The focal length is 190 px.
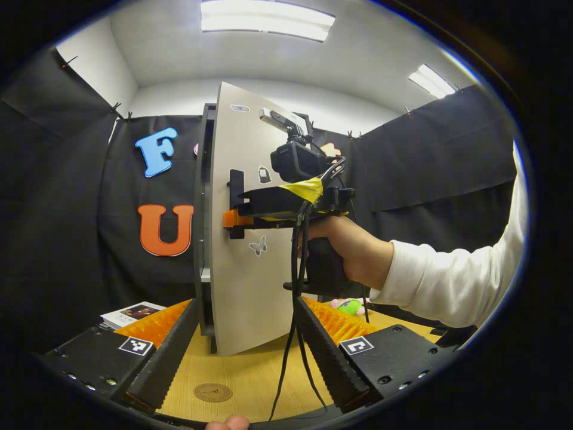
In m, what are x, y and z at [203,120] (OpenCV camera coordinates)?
(-0.249, -0.346, 0.501)

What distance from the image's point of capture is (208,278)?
0.446 m

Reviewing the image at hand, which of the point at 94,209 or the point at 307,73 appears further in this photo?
the point at 307,73

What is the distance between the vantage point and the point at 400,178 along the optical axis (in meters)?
1.301

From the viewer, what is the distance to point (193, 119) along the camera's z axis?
101.9 cm

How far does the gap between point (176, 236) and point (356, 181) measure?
1.301 m

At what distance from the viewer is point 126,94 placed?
914mm

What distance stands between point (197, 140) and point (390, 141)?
1.501 meters

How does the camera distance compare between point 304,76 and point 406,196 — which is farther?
point 304,76

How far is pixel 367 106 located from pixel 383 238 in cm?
179.7

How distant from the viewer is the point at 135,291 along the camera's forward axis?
0.679 metres

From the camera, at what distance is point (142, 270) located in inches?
28.15

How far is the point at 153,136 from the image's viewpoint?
875 millimetres

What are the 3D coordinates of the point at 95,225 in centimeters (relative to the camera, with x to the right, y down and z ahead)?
(-93.9, 6.2, 59.7)

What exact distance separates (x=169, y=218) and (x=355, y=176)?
4.346 feet

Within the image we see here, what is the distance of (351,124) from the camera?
168.6cm

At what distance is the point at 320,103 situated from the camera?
163.6 centimetres

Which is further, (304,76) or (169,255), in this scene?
(304,76)

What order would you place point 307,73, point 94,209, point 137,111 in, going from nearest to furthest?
point 94,209 < point 137,111 < point 307,73

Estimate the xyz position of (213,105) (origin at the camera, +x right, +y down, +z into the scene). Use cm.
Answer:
(-22.8, -43.1, 52.1)

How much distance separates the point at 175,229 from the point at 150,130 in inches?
29.45

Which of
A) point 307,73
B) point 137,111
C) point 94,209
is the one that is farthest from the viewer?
point 307,73

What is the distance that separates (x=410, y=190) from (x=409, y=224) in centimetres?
29.1
